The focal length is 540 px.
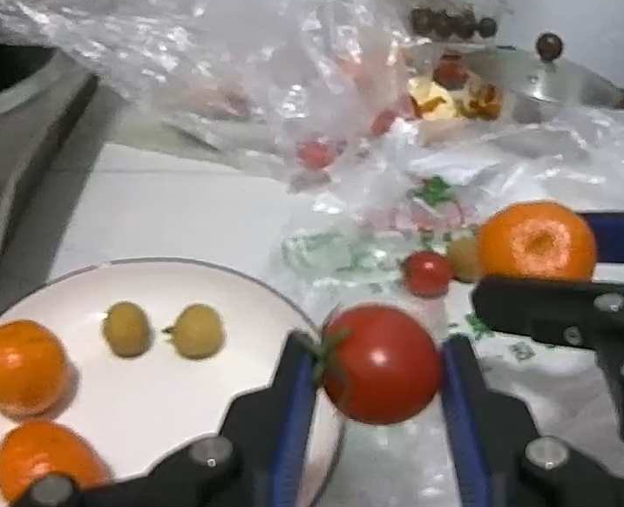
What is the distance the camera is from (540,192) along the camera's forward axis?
0.347 metres

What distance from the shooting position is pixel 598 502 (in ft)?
0.206

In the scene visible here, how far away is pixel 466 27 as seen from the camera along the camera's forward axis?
58.4cm

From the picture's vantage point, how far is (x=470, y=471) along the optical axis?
0.082 m

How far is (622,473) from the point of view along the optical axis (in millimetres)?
203

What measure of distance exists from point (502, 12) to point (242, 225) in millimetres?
435

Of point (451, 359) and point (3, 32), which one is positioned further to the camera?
point (3, 32)

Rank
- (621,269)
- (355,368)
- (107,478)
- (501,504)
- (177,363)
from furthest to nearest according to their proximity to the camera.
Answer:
(621,269), (177,363), (107,478), (355,368), (501,504)

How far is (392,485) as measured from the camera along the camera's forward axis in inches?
7.89

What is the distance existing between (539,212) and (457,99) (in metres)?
0.425

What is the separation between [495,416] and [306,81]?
0.342 meters

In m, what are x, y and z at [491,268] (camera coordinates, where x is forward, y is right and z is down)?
(0.160, 0.056, 0.005)

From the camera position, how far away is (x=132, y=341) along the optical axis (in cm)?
24.6

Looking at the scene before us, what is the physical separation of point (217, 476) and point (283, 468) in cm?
1.2

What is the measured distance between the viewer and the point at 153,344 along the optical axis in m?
0.260

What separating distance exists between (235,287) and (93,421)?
98mm

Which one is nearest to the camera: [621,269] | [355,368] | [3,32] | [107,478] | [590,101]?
[355,368]

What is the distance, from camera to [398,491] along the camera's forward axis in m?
0.198

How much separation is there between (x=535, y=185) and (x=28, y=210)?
14.77 inches

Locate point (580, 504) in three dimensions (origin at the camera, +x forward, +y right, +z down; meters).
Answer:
(0.063, 0.037, 0.037)

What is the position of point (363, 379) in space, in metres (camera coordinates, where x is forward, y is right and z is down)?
(0.107, 0.010, 0.026)

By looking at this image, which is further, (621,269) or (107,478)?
(621,269)

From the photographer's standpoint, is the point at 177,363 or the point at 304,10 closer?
the point at 177,363
